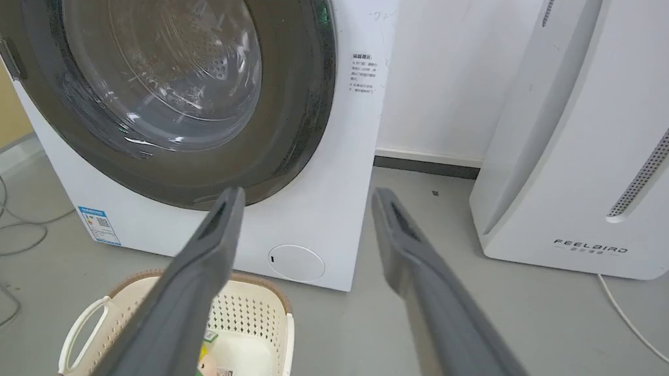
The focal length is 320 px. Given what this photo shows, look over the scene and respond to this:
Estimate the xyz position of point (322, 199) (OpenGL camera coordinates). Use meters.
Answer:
(-0.020, -0.018, -0.521)

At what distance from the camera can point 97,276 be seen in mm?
669

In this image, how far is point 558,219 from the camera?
67.3 centimetres

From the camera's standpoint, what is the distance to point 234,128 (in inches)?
18.77

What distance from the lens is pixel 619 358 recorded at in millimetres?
622

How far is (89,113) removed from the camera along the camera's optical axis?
0.468 m

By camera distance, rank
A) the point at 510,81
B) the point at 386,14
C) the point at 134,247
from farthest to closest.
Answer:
the point at 510,81 > the point at 134,247 > the point at 386,14

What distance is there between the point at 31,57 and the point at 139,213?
1.051 feet

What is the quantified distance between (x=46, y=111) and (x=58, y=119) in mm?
20

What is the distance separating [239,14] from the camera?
1.280ft

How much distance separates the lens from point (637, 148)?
55.0 cm

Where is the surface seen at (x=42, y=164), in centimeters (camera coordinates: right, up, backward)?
(-99.9, 8.0, -98.4)

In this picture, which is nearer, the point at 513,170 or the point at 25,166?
the point at 513,170

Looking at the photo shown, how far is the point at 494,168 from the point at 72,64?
33.41 inches

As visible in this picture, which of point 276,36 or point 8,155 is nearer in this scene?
point 276,36

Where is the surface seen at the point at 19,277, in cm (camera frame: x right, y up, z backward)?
(-71.6, -20.6, -64.8)

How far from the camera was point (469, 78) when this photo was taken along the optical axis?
86.6cm

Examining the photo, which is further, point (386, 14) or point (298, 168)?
point (298, 168)

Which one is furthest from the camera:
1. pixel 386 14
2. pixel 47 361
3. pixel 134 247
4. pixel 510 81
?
pixel 510 81

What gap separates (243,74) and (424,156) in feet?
2.333

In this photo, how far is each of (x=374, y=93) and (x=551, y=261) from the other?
24.61 inches

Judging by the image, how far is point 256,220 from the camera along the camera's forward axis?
0.573 m

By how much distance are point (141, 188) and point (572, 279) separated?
0.922 meters
